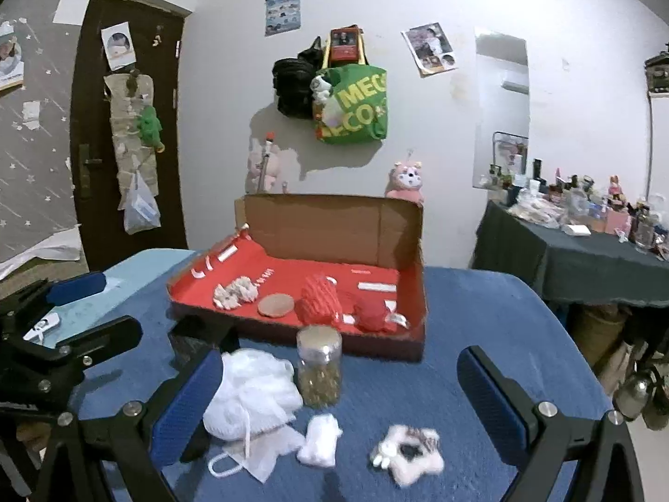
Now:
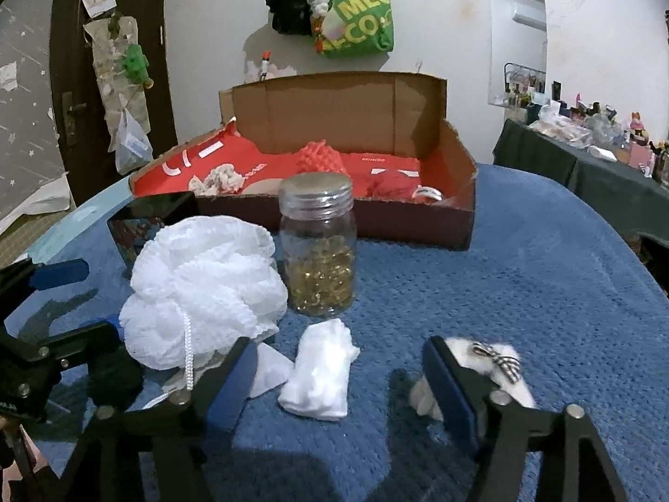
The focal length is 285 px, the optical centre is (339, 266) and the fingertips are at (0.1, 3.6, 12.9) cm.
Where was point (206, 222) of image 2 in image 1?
[256, 360]
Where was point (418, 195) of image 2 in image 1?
[389, 320]
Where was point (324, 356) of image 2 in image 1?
[322, 435]
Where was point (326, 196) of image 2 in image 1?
[326, 351]
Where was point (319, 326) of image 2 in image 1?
[319, 417]
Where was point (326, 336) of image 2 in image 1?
[323, 424]
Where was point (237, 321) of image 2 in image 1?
[275, 416]
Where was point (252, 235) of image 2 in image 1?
[283, 368]
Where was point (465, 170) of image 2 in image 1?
[419, 312]
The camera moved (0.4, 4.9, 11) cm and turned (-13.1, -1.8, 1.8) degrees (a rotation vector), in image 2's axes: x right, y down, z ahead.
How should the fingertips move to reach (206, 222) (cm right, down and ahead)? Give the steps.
Match in image 1: (256, 360)
Lens distortion: too large to triangulate
Depth ≈ 13.0 cm
Right of the camera ≈ -6.6 cm
Down from the camera ≈ -2.2 cm
From the fingertips = (right, down, depth) - fingertips = (-6.6, -2.2, 13.0) - (0.1, 3.6, 12.9) = (-6.7, -5.8, 0.1) cm
If I closed now, would that point be between the fingertips? no
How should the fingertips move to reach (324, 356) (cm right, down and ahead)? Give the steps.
Match in image 1: (322, 435)
Lens distortion: too large to triangulate
Depth ≈ 12.7 cm
Right of the camera = (x - centre x) · depth / focal length = (324 - 339) · 12.7 / 285 = -0.7 cm
Down from the camera = (y - centre y) · depth / focal length = (356 - 266) · 12.7 / 285 = 4.0 cm
From the fingertips = (right, down, depth) - fingertips = (-0.7, 4.0, 12.7) - (0.1, 3.6, 12.9) = (-0.8, 0.4, -0.2) cm
If I closed now, would that point be between the fingertips? yes
